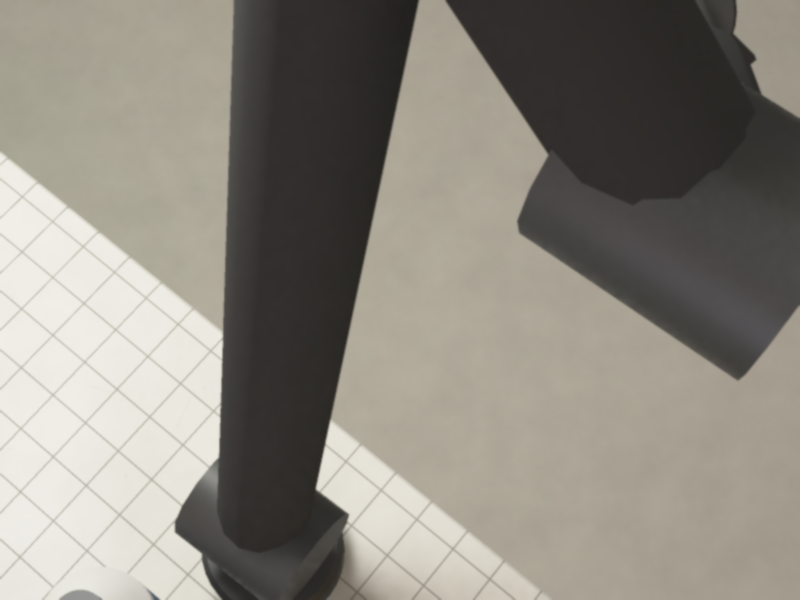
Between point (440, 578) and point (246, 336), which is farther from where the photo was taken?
point (440, 578)

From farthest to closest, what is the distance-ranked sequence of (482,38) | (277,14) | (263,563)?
(263,563)
(277,14)
(482,38)

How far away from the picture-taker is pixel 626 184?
13.13 inches

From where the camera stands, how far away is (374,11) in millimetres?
347

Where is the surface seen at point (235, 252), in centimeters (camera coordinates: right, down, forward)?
(-6.0, -1.7, 47.1)

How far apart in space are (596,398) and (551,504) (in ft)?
0.481

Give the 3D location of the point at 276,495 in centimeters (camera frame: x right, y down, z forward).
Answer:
(-6.2, 9.9, 64.7)

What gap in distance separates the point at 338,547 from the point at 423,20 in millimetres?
1108

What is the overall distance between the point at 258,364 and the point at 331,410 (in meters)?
0.083

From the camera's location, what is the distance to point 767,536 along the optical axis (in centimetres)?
153.6

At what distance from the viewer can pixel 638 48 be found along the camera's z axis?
312mm

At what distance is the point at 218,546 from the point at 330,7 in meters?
0.454

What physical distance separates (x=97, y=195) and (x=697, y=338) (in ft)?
4.671

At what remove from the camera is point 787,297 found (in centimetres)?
32.7

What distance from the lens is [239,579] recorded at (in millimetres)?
739

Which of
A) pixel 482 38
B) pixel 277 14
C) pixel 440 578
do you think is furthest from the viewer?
pixel 440 578

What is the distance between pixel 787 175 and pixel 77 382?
659mm

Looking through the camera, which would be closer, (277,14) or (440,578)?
(277,14)

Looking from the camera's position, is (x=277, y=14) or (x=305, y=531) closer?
(x=277, y=14)

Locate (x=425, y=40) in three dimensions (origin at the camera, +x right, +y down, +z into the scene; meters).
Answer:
(0.035, -0.359, 1.773)

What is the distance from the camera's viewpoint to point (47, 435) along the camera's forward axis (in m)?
0.883

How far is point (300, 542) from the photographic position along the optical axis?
2.358 ft

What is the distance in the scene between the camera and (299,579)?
745 mm
